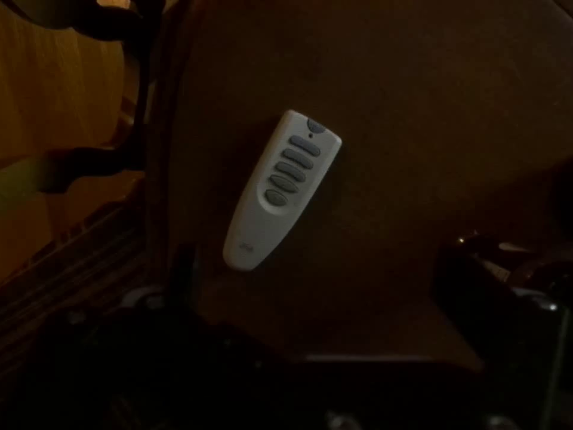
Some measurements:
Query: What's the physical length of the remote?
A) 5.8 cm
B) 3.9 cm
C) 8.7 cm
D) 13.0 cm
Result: D)
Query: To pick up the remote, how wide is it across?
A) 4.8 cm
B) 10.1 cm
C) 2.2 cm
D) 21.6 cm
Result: A)
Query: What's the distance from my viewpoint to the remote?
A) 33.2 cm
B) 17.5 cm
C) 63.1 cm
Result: A)
